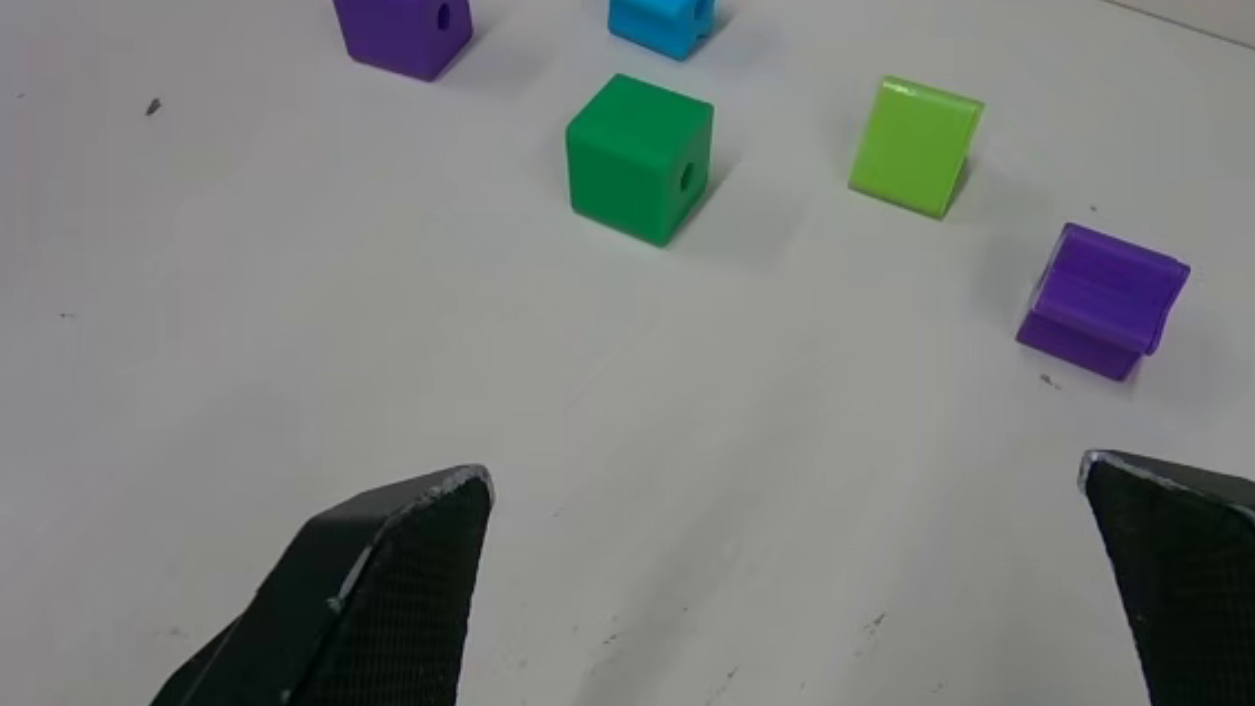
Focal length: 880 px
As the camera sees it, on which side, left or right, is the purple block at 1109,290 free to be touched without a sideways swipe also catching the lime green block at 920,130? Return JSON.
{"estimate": "right"}
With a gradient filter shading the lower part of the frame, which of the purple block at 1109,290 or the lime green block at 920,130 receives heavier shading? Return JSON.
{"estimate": "the purple block"}
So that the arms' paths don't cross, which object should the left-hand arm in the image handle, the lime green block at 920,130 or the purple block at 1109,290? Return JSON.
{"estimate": "the lime green block"}
